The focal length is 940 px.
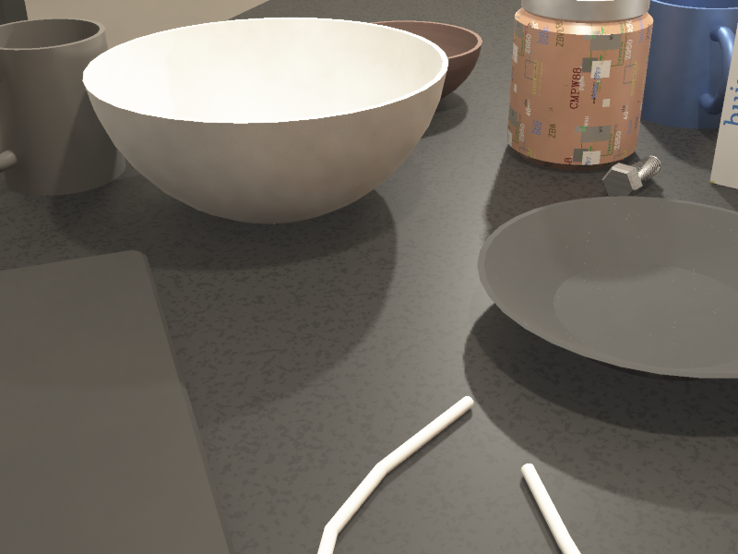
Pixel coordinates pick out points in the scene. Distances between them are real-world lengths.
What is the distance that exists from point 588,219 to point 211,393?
21.1 centimetres

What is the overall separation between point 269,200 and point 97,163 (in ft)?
0.47

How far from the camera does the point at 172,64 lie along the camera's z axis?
1.885ft

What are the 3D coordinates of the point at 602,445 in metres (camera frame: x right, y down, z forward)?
(0.086, 0.062, 0.344)

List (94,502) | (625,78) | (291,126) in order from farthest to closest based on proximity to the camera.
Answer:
(625,78) → (291,126) → (94,502)

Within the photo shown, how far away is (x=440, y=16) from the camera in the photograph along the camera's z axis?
0.91 m

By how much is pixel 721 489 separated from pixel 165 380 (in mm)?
206

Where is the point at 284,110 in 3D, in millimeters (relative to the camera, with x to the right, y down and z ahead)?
(-54, -106, 599)

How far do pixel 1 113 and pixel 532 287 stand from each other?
31.5 cm

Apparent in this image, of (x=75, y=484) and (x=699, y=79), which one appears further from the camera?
(x=699, y=79)

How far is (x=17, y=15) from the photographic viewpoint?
2330 mm

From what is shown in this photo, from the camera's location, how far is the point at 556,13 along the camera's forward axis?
52.9cm

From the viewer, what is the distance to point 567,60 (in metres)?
0.54

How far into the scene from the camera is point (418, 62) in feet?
1.80

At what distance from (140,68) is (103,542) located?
13.45 inches

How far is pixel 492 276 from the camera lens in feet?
1.35

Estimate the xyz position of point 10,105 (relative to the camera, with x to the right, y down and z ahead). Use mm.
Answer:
(-200, -95, 524)

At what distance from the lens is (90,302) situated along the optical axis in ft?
1.36

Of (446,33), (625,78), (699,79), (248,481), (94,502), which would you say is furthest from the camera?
(446,33)

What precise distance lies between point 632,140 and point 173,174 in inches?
11.05

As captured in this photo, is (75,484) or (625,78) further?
(625,78)

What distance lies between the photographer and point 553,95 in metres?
0.55
